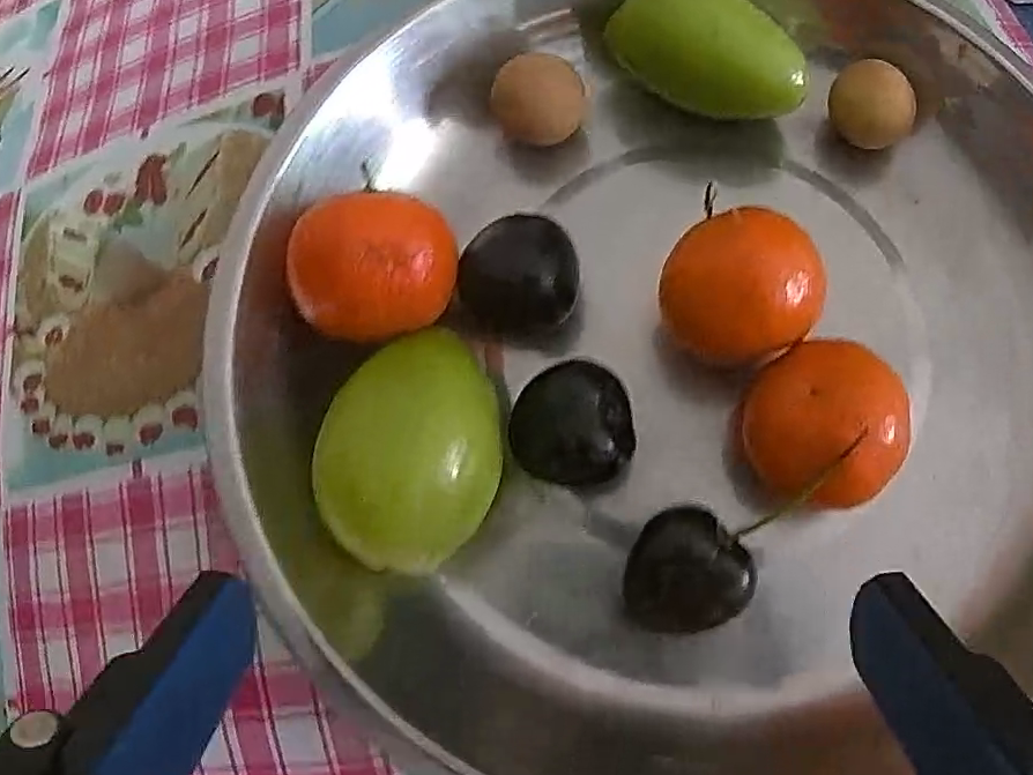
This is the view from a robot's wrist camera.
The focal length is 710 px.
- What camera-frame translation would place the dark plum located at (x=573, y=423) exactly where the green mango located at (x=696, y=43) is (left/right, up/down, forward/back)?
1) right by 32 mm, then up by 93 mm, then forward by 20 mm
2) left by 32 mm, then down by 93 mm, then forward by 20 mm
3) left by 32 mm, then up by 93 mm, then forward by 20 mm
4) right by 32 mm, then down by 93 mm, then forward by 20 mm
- 1
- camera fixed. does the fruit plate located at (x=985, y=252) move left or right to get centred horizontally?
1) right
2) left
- 2
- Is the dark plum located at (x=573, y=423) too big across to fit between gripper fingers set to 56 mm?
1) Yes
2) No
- 2
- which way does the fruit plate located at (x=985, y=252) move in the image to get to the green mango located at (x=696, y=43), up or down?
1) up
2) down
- 1
